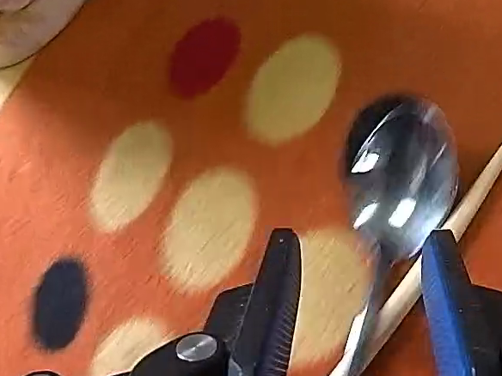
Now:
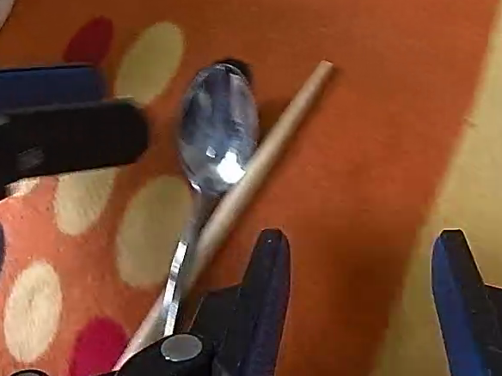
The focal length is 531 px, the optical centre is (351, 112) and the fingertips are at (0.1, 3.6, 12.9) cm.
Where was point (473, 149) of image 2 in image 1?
out of view
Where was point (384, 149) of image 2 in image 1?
out of view
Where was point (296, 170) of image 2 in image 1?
[498, 235]
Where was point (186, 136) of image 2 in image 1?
[364, 186]
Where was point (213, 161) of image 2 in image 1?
[403, 218]
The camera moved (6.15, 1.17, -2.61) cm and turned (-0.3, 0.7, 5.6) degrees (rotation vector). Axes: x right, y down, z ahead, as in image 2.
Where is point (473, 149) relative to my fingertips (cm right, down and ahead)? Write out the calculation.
In image 1: out of view, so can't triangulate
Depth ≈ 16.6 cm
Right of the camera = (x - centre x) × depth / focal length = (473 - 351) × 16.6 / 531 = 3.8 cm
Down from the camera = (y - centre y) × depth / focal length = (149 - 112) × 16.6 / 531 = 1.2 cm
From the fingertips = (right, down, depth) - fingertips = (3.8, 1.2, 16.6) - (0.1, 3.6, 12.9) = (3.7, -2.4, 3.7) cm
Would closing now pinch that exact spot? no
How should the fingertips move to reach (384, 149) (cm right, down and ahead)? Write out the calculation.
In image 1: out of view, so can't triangulate
Depth ≈ 17.2 cm
Right of the camera = (x - centre x) × depth / focal length = (384 - 351) × 17.2 / 531 = 1.1 cm
Down from the camera = (y - centre y) × depth / focal length = (149 - 112) × 17.2 / 531 = 1.2 cm
From the fingertips = (right, down, depth) - fingertips = (1.1, 1.2, 17.2) - (0.1, 3.6, 12.9) = (1.0, -2.4, 4.3) cm
Would closing now pinch that exact spot? no
